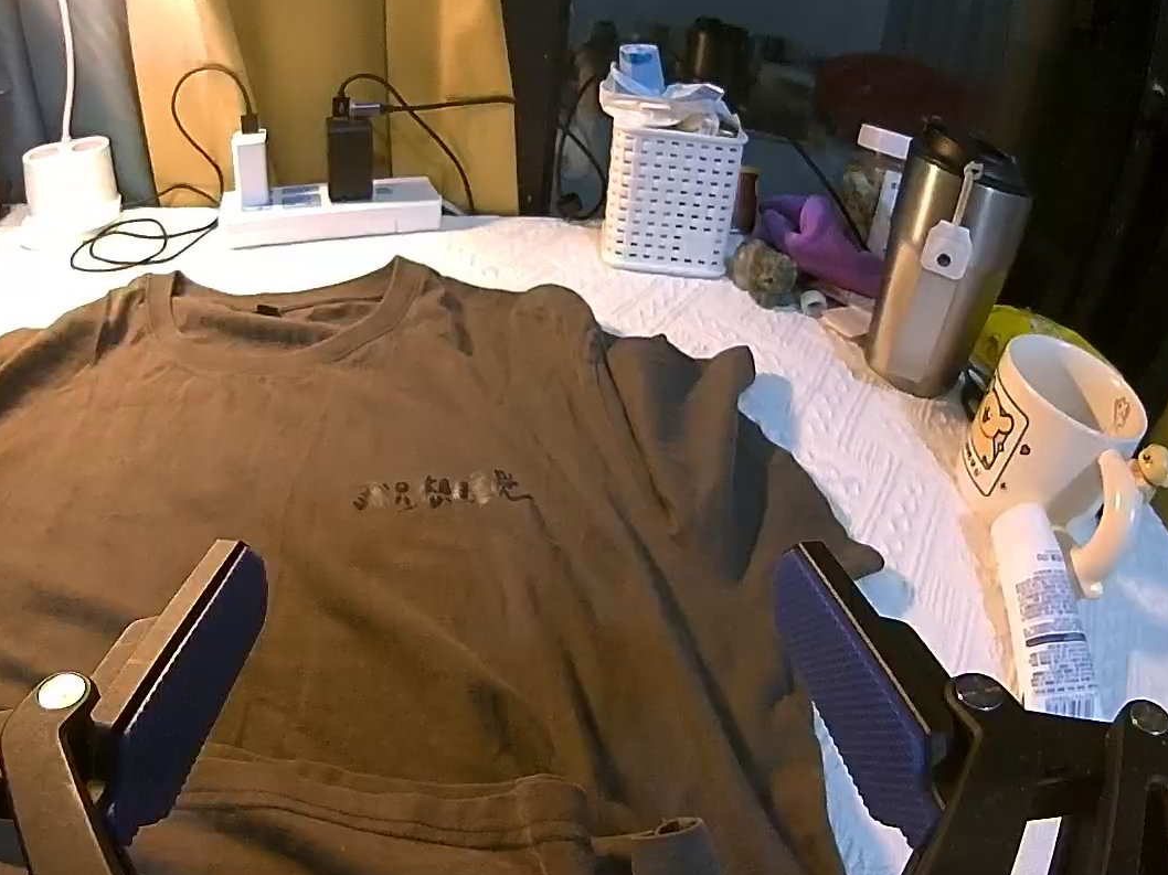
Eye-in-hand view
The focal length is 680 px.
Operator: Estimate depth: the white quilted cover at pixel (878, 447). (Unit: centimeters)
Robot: About 35.1 cm.
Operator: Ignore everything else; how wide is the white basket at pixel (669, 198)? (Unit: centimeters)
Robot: About 9.5 cm.
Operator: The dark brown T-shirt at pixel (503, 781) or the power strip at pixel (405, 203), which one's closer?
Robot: The dark brown T-shirt.
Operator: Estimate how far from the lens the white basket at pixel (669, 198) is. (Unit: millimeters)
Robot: About 486 mm.
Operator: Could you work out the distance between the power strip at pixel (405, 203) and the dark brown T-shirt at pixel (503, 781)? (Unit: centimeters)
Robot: About 45.9 cm.
